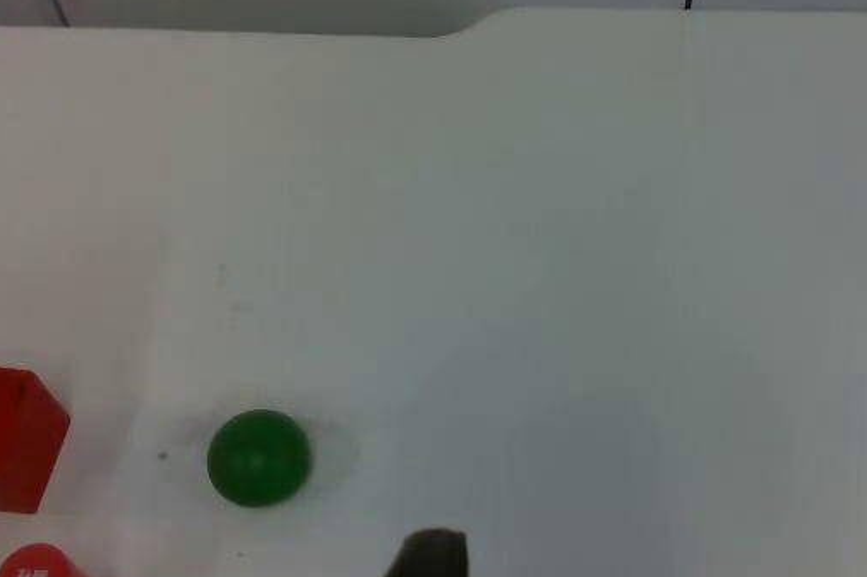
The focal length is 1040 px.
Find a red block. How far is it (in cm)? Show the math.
Pixel: (17, 423)
Edge pixels: (17, 370), (17, 511)
Size in the image = 511 - 370 = 141 px
True size: about 6.5 cm
Depth = focal length * true size / size in the image = 1040 * 6.5 / 141 = 47.9 cm
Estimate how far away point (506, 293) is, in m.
0.550
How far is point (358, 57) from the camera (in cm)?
64.7
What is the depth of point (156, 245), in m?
0.565
